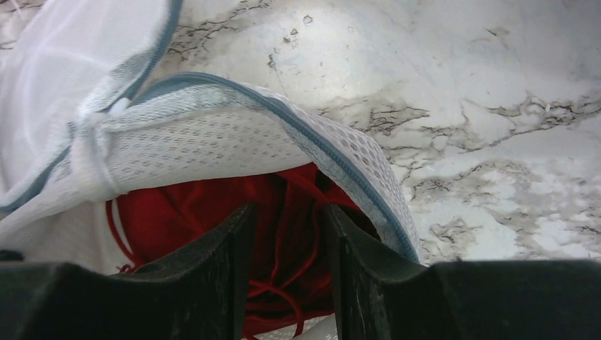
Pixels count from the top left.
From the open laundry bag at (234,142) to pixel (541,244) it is 0.229m.
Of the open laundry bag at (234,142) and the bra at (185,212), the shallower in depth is the open laundry bag.
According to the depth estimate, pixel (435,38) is 0.199m from the camera.
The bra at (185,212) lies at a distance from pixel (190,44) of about 0.112m.
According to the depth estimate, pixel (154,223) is 0.182m from the camera.
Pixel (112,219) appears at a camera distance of 0.197m.
